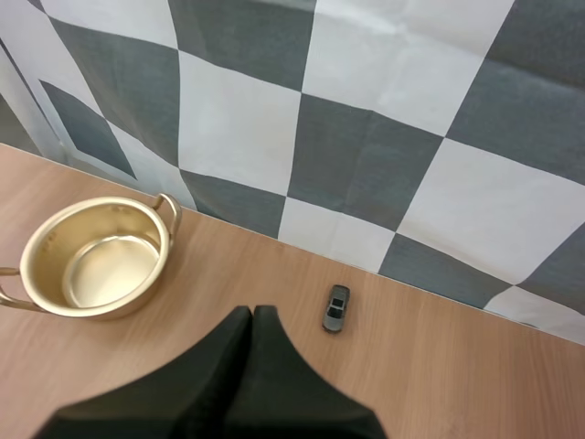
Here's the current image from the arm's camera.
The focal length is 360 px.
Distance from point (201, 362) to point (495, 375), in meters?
0.495 meters
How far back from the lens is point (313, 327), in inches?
18.4 inches
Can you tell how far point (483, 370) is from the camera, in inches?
17.8 inches
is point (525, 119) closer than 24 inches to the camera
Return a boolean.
true
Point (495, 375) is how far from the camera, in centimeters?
45.0 centimeters
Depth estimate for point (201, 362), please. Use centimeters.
7.6 centimeters
